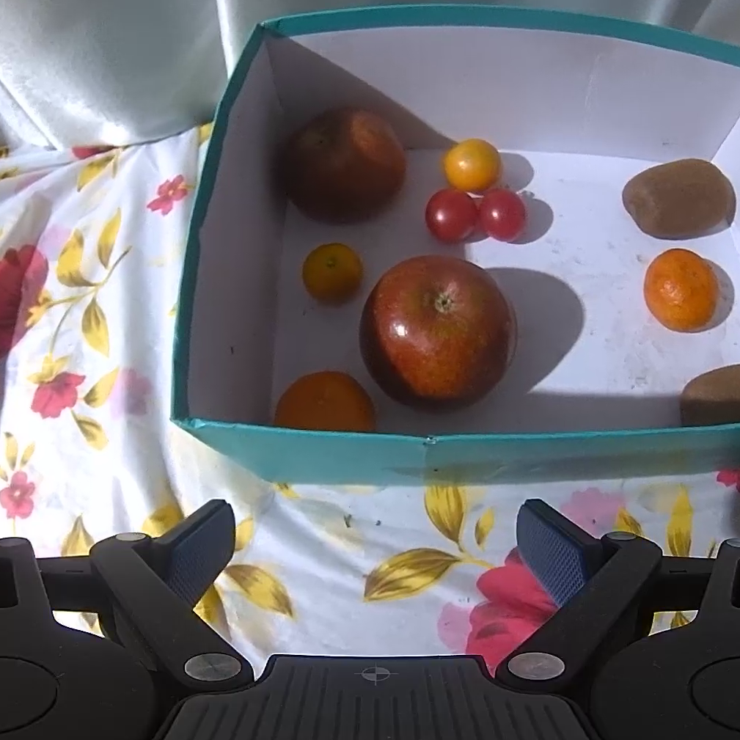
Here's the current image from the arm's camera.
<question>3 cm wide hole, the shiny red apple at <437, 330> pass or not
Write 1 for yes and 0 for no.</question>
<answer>0</answer>
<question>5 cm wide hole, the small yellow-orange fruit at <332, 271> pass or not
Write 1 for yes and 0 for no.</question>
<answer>1</answer>
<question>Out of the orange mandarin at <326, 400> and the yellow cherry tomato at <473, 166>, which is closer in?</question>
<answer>The orange mandarin</answer>
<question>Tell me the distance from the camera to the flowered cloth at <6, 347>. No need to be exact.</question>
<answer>~30 cm</answer>
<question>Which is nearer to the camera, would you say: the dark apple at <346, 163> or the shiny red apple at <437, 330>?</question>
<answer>The shiny red apple</answer>
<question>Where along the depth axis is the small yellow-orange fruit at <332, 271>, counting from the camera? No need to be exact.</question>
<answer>~27 cm</answer>
